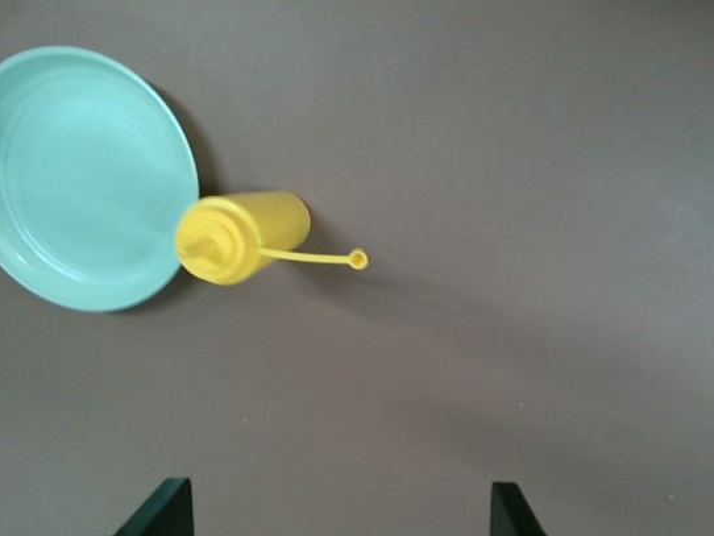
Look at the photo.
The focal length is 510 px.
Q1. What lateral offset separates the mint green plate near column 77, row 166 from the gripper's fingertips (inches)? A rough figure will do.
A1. Just about 9in left.

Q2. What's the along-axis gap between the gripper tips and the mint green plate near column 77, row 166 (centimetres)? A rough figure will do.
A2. 27cm along the approach axis.

